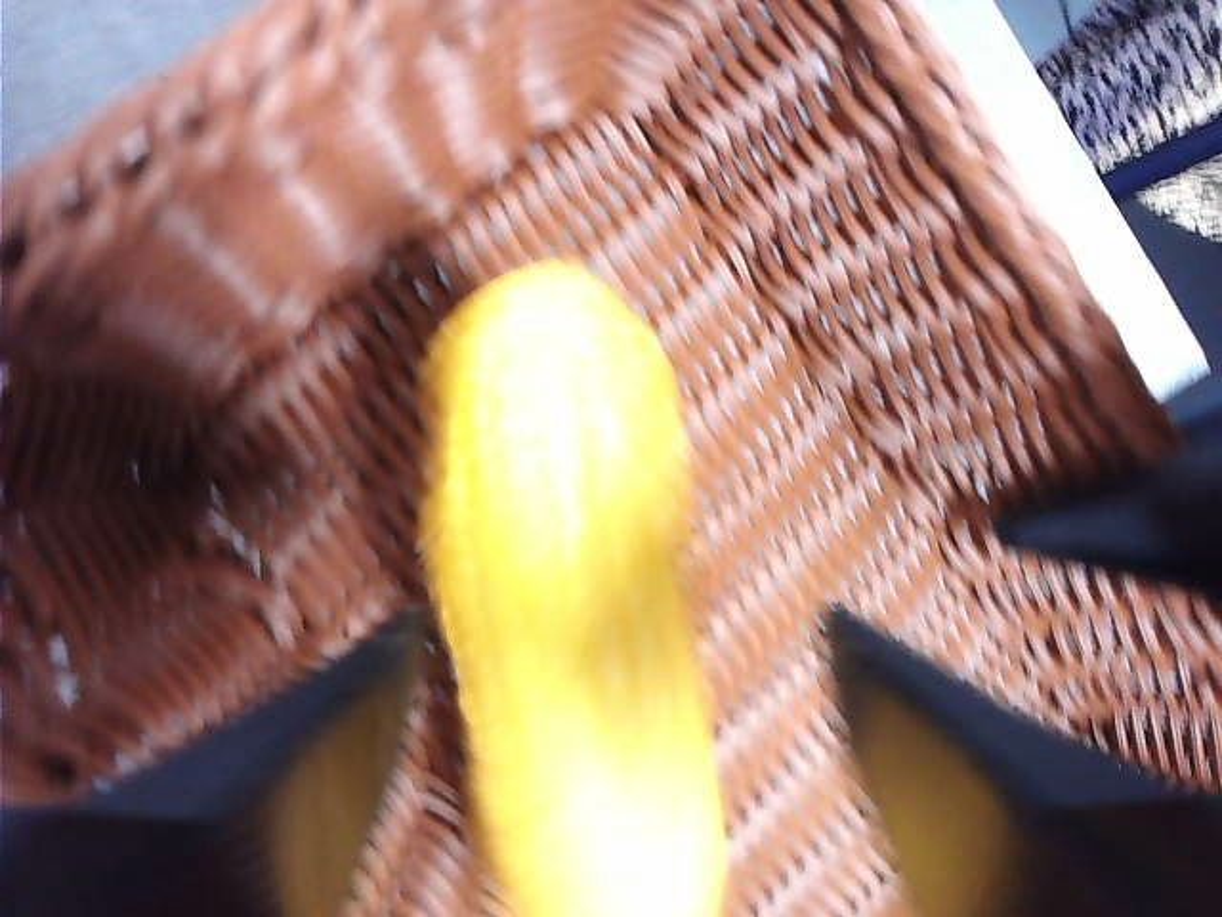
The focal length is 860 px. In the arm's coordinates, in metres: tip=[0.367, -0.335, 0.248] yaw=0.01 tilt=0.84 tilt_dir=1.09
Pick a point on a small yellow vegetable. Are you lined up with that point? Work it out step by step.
Small yellow vegetable: at (564, 575)
Where the gripper would land, going straight down: (503, 674)
Offset right in the image ≈ 0.009 m
Offset up in the image ≈ 0.019 m
Image right, in the arm's axes = (cos(yaw), sin(yaw)) = (cos(0.01), sin(0.01)) = (1.000, 0.010)
Image up, in the arm's axes = (-sin(yaw), cos(yaw)) = (-0.010, 1.000)
Move = offset right × image right + offset up × image up = 0.009 × (1.000, 0.010) + 0.019 × (-0.010, 1.000) = (0.009, 0.019) m
New position = tip + move = (0.367, -0.335) + (0.009, 0.019) = (0.376, -0.316) m
Distance to move = √(0.009² + 0.019²) = 0.021 m
Lined up (within 0.02 m)? 0.021 ≥ 0.02, so no
